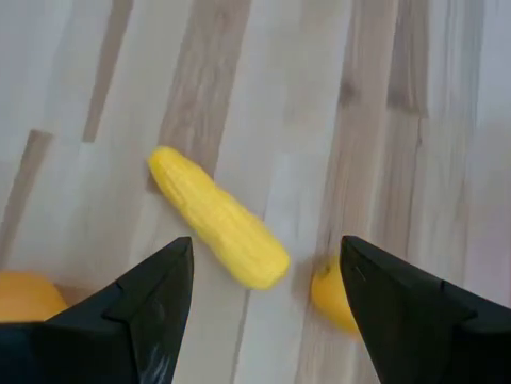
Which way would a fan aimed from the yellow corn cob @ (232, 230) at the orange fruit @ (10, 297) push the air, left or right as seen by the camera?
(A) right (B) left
B
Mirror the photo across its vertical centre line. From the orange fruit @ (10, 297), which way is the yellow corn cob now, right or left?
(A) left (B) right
A
